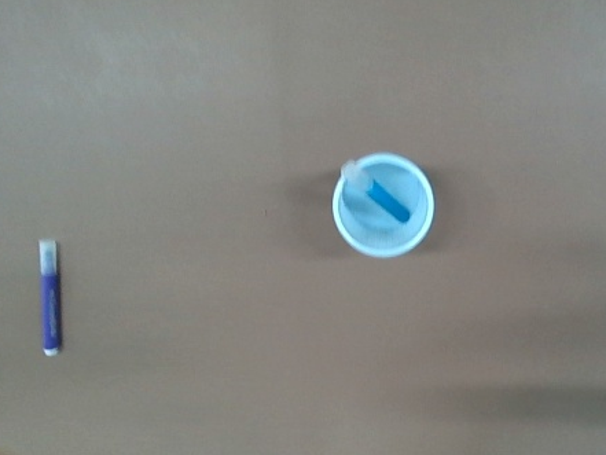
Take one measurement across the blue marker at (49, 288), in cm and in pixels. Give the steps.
Physical span ~ 13.3 cm
Edge pixels: (48, 240), (52, 354)
Span in pixels = sqrt((52 - 48)**2 + (354 - 240)**2) = 114 px
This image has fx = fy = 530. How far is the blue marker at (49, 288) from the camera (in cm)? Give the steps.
Distance from the camera = focal length * physical span / span in pixels = 530 * 13.3 / 114 = 61.8 cm
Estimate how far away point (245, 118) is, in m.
0.541
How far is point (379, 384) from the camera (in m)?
0.626
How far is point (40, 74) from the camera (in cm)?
52.8
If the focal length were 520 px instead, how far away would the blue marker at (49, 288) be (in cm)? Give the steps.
Distance from the camera = focal length * physical span / span in pixels = 520 * 13.3 / 114 = 60.7 cm
